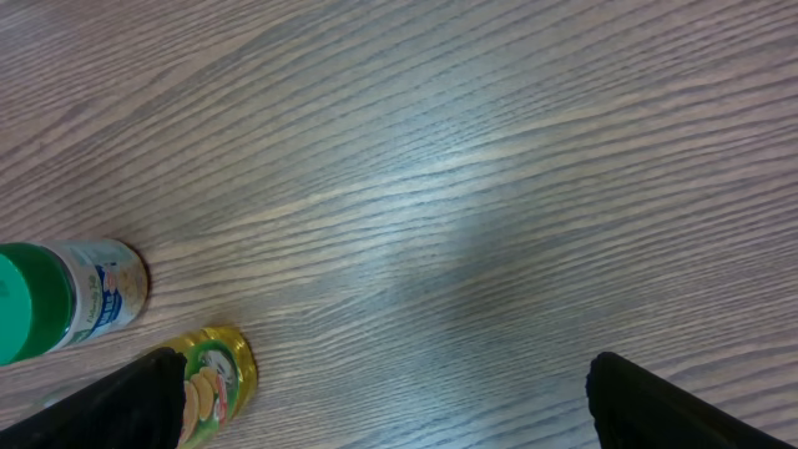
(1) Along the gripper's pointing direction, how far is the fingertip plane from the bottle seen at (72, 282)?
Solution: 12.1 cm
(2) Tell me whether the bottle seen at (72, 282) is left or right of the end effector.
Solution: Left
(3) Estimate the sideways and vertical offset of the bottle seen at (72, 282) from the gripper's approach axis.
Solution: Left by 18.5 cm, then down by 5.5 cm
